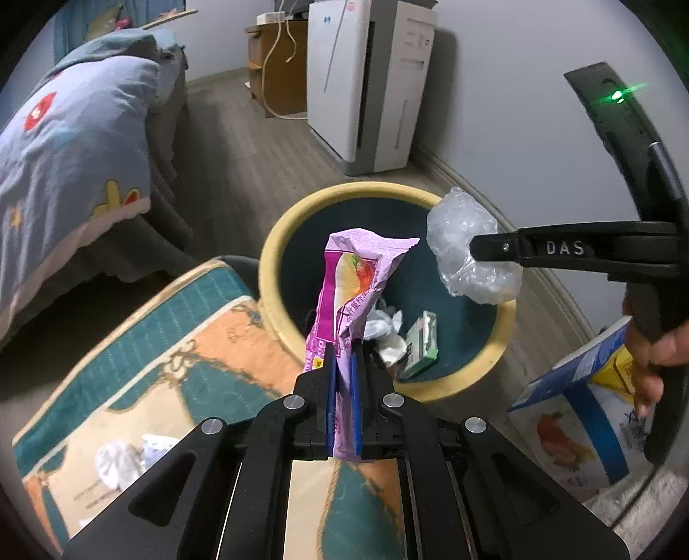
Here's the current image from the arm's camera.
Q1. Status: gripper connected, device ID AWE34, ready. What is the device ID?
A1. The device ID is AWE34.

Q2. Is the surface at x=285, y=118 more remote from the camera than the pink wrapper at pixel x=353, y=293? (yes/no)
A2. yes

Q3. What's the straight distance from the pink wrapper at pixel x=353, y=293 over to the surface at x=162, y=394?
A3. 20.9 centimetres

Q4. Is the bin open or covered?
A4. The bin is open, with no lid over it.

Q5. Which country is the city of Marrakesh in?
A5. Morocco

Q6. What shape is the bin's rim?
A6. The bin's rim is round.

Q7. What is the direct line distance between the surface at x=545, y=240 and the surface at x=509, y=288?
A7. 7.9 centimetres

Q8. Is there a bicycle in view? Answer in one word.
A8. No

